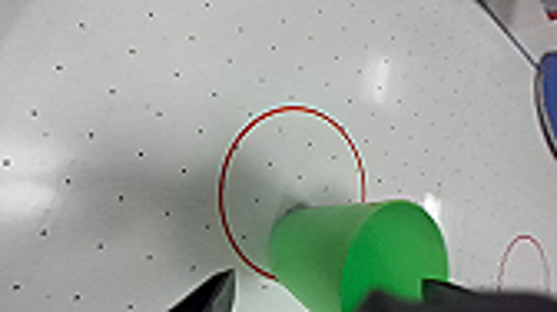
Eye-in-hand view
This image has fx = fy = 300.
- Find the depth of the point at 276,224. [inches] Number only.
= 8.1
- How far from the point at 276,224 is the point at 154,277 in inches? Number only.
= 3.2
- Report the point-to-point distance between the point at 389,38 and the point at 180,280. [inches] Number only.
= 10.3
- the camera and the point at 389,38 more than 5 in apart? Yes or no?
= yes
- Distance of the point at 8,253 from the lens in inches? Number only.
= 5.5
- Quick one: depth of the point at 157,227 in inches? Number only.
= 6.8
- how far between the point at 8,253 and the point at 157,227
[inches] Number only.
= 2.6
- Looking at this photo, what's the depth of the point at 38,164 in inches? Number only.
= 5.8
